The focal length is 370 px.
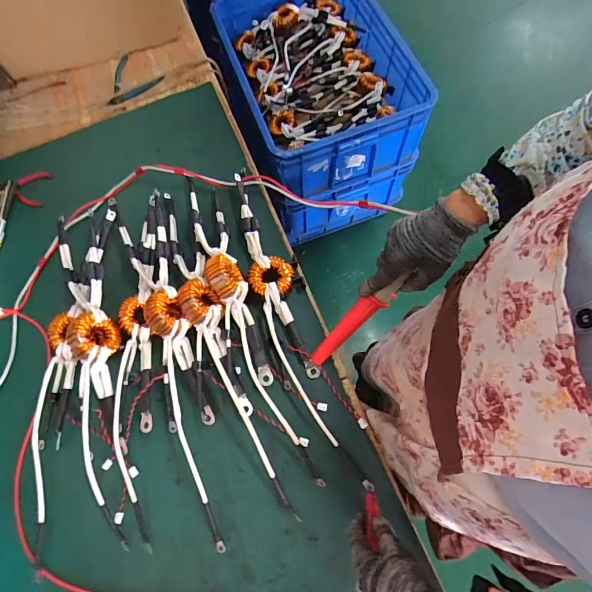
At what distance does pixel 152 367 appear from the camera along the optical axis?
586mm

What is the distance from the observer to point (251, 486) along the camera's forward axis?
548 mm

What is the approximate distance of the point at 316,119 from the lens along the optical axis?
1.062m

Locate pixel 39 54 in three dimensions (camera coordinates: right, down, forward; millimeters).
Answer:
(-775, -727, 1112)

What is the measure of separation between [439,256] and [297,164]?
602mm

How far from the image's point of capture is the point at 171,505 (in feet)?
1.778

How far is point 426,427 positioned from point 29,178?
2.902 feet

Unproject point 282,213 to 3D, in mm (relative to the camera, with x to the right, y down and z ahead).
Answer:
(-43, -254, 1167)

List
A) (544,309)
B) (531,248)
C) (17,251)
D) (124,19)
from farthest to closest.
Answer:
1. (124,19)
2. (17,251)
3. (531,248)
4. (544,309)

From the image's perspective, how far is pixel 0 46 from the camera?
1.078 meters

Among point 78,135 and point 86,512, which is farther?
point 78,135

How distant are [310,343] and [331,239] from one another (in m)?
0.979

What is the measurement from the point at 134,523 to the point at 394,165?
3.495 feet

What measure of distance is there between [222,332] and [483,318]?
1.269ft

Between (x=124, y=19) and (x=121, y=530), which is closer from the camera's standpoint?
(x=121, y=530)

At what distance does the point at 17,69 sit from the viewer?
115.0 cm

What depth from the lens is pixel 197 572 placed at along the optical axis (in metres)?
0.508

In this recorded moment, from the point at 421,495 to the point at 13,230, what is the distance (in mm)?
868

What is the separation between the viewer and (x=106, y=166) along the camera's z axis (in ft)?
2.664

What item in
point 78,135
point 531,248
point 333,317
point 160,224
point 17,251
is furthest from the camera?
point 333,317

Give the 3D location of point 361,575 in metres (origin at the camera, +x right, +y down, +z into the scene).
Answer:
(0.075, 0.323, 0.426)

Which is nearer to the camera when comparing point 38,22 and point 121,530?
point 121,530

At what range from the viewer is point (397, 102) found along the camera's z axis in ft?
3.588
